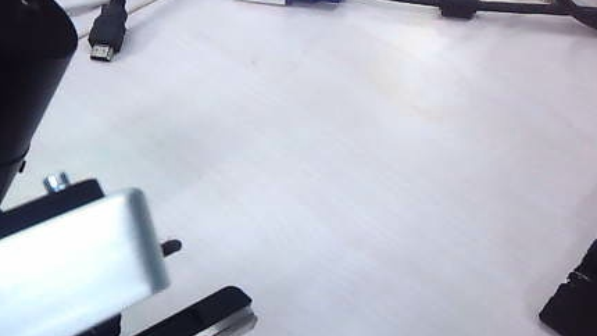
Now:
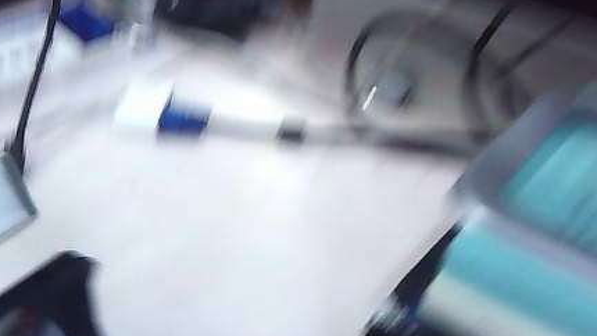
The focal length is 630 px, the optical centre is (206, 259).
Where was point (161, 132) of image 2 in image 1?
[288, 3]
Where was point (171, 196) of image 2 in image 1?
[300, 78]
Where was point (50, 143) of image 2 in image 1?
[152, 11]
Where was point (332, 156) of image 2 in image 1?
[510, 37]
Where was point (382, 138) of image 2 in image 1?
[577, 18]
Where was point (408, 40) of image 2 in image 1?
out of view
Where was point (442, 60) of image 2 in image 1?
out of view
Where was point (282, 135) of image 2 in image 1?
[445, 10]
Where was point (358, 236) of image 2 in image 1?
[550, 138]
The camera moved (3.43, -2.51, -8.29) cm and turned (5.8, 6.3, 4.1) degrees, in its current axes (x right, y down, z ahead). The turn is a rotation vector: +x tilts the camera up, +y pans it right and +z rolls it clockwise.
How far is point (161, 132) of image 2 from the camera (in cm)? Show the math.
Match in image 1: (288, 3)
Lens distortion: small
Without the rotation = (288, 3) rotated by (-5.8, -6.3, -4.1) degrees = (201, 73)
Disparity in y = 73 − 132 = -59 px
Pixels from centre = 73 − 259 = -186 px
Depth = (focal length × move down − pixels from centre × move ahead) ÷ disparity = (630 × (-2.51) − (-186) × (-8.29)) ÷ (-59) = (-1581.3 − 1541.94) ÷ (-59) = -3123.24 ÷ (-59) = 52.9 cm
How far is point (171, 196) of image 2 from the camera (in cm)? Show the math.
Match in image 1: (300, 78)
Lens distortion: small
Without the rotation = (300, 78) rotated by (-5.8, -6.3, -4.1) degrees = (218, 143)
Disparity in y = 143 − 196 = -53 px
Pixels from centre = 143 − 259 = -116 px
Depth = (focal length × move down − pixels from centre × move ahead) ÷ disparity = (630 × (-2.51) − (-116) × (-8.29)) ÷ (-53) = (-1581.3 − 961.64) ÷ (-53) = -2542.94 ÷ (-53) = 48.0 cm
